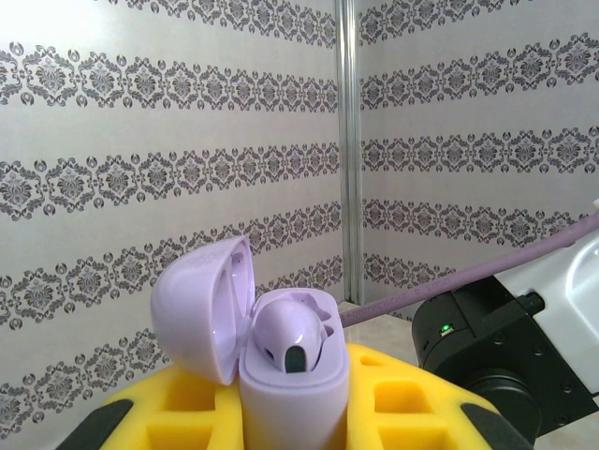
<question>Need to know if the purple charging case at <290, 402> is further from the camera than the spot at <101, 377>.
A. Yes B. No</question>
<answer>B. No</answer>
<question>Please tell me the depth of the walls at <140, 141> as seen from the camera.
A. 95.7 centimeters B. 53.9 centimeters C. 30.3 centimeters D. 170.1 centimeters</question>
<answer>B. 53.9 centimeters</answer>
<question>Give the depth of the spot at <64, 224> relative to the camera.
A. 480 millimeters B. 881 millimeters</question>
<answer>A. 480 millimeters</answer>
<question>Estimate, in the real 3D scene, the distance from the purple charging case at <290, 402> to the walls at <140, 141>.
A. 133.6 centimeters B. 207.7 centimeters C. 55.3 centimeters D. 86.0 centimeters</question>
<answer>C. 55.3 centimeters</answer>
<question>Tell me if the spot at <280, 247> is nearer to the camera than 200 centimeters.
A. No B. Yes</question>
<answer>B. Yes</answer>
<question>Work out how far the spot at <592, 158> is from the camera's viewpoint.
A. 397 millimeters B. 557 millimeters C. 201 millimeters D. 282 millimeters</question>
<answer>B. 557 millimeters</answer>
